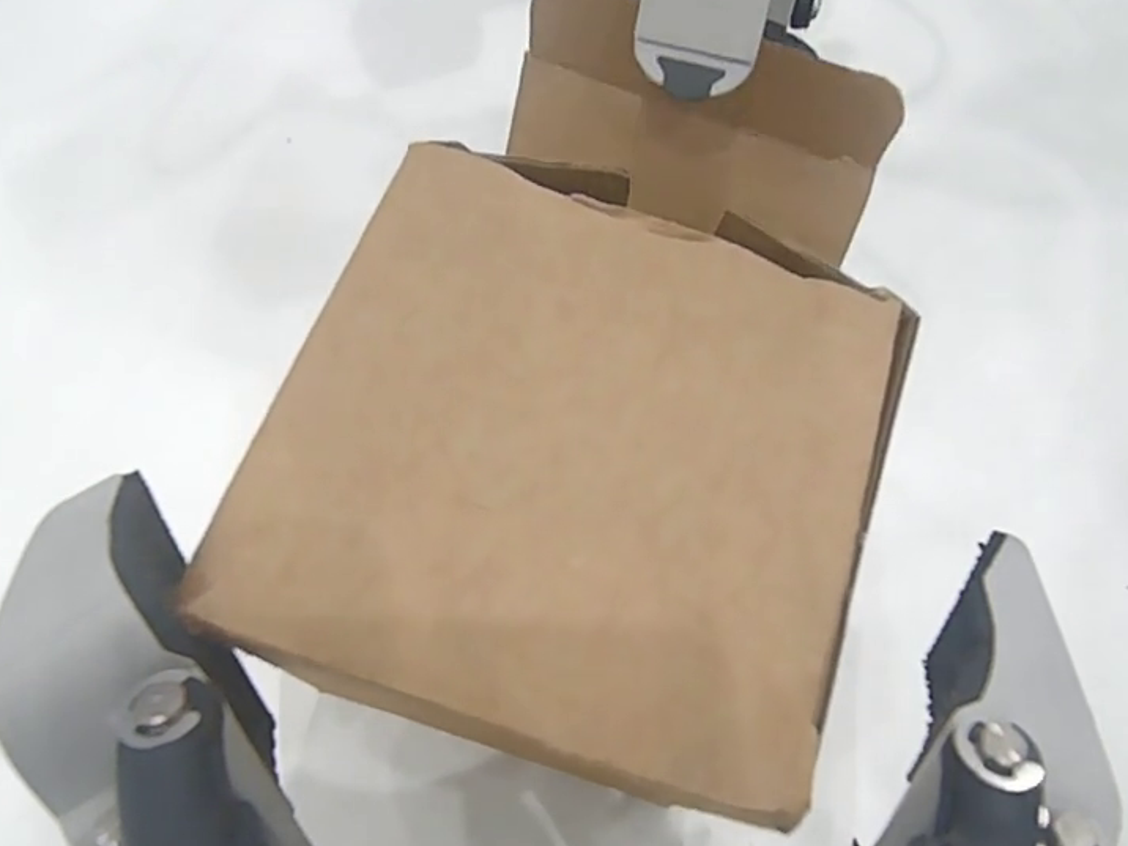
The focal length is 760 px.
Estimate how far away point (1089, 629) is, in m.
0.19
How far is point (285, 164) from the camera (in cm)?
22.1
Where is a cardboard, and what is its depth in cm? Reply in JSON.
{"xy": [782, 155], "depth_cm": 15.1}
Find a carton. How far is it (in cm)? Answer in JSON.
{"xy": [550, 495], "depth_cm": 10.0}
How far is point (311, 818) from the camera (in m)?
0.15
